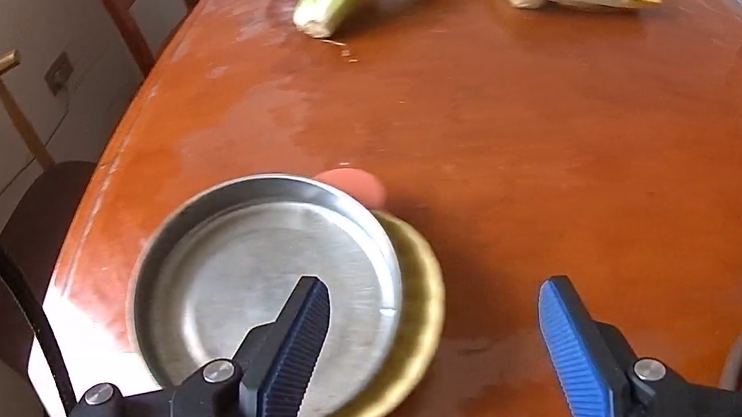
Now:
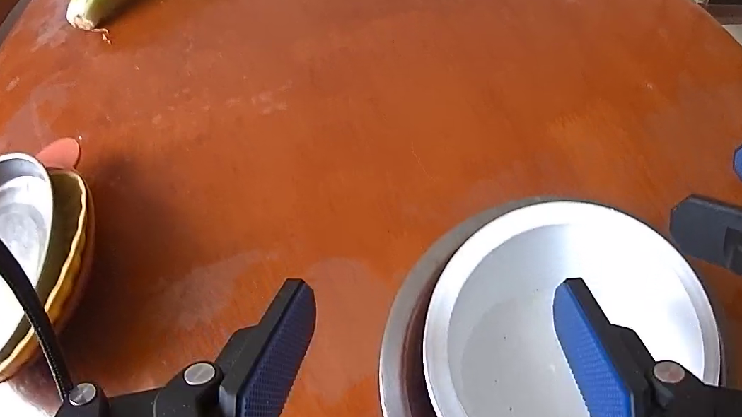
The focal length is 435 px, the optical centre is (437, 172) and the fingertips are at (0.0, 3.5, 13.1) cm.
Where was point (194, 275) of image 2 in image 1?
[522, 337]
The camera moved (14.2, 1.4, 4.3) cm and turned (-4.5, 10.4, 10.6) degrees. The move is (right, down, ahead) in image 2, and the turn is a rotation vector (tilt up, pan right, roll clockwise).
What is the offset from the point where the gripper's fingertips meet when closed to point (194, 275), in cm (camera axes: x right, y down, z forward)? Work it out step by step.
Match in image 1: (522, 337)
Lens distortion: too large to triangulate
Depth by eye ≈ 19.3 cm
Right of the camera ≈ -12.4 cm
Down from the camera ≈ 5.3 cm
Offset = (right, down, depth) − fingertips = (-12.4, 5.3, 19.3) − (0.0, 3.5, 13.1) = (-12.4, 1.8, 6.2) cm
Between the fingers? no
